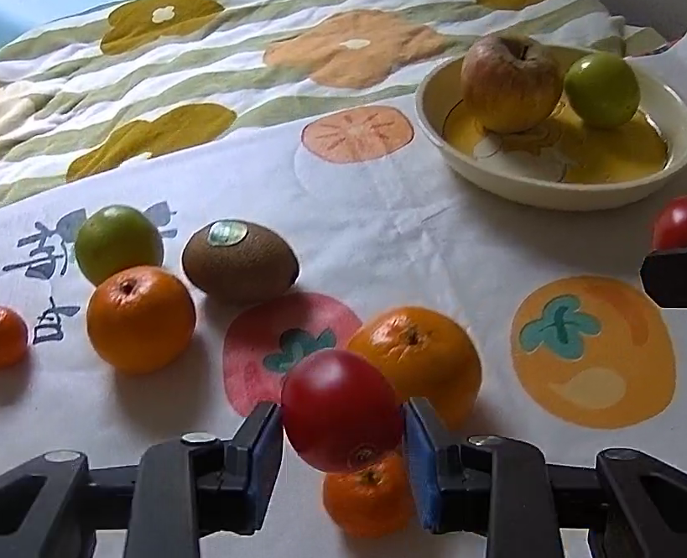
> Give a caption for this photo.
A gripper holds a shiny red tomato above a white cloth scattered with fruit.
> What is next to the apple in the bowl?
A round green fruit
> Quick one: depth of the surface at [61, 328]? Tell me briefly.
Depth: 34.7 centimeters.
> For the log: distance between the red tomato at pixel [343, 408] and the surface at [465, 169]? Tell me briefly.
Straight line: 25.2 centimeters.
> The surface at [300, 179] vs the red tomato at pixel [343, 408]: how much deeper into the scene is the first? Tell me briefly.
Something like 28.0 centimeters.
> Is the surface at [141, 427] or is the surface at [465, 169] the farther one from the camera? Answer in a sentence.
The surface at [465, 169] is the farther one.
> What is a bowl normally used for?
It is used for holding or serving food.
